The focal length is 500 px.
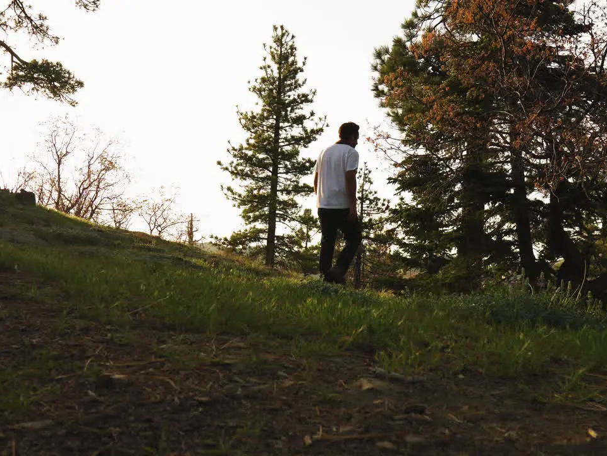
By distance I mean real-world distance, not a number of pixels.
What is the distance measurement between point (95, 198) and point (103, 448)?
36638mm

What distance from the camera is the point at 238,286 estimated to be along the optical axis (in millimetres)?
5399

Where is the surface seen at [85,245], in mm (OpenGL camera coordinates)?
(-4822, -385, -10793)

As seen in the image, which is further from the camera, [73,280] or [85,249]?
[85,249]

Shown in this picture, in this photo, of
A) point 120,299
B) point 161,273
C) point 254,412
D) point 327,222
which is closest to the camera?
point 254,412

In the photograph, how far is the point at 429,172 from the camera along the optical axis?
15103mm

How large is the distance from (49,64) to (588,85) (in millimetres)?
16362

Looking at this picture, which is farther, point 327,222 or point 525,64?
point 525,64

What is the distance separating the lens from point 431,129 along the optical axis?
1500 centimetres

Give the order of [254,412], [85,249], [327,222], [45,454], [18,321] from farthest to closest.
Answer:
1. [85,249]
2. [327,222]
3. [18,321]
4. [254,412]
5. [45,454]

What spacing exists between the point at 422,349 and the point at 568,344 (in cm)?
130

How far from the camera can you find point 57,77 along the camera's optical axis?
1714 cm

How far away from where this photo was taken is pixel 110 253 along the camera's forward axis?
31.2ft

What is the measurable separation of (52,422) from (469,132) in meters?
11.8

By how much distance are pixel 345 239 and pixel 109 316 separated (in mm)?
4270

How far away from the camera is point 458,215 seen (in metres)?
15.8

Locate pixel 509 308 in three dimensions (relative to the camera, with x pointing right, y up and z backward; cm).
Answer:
(210, -82, -529)

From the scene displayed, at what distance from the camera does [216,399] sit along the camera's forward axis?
107 inches

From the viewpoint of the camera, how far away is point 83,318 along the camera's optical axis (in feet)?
12.6

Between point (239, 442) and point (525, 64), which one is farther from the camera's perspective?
point (525, 64)

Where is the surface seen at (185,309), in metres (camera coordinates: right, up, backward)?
(-0.99, -0.68, -4.14)

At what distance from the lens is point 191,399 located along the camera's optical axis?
2699 mm

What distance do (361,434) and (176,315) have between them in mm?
2006
